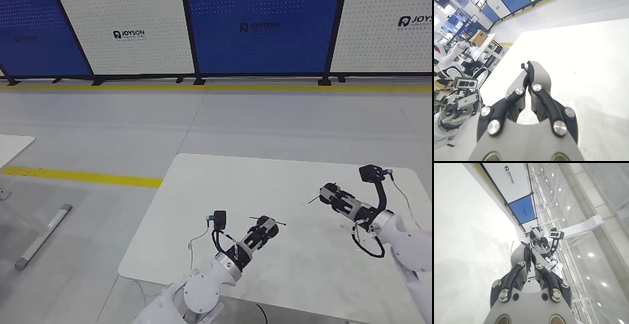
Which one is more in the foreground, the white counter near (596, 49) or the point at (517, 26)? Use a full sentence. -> Checking the white counter near (596, 49) against the point at (517, 26), the one with less depth is the white counter near (596, 49).
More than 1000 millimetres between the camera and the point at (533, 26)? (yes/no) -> yes
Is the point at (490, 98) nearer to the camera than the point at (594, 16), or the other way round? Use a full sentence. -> Between the point at (490, 98) and the point at (594, 16), the nearer to the camera turns out to be the point at (490, 98).
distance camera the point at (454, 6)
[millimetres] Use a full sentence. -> The z-distance from the camera to the point at (454, 6) is 3542 millimetres.
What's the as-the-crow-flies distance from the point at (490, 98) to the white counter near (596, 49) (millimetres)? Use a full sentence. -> The 3D distance between the point at (490, 98) and the white counter near (596, 49) comes to 559 millimetres.
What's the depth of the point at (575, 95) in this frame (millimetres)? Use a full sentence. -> The z-distance from the camera to the point at (575, 95) is 260 millimetres.
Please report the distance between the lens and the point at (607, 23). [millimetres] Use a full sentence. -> From the lens, the point at (607, 23) is about 275 millimetres away.
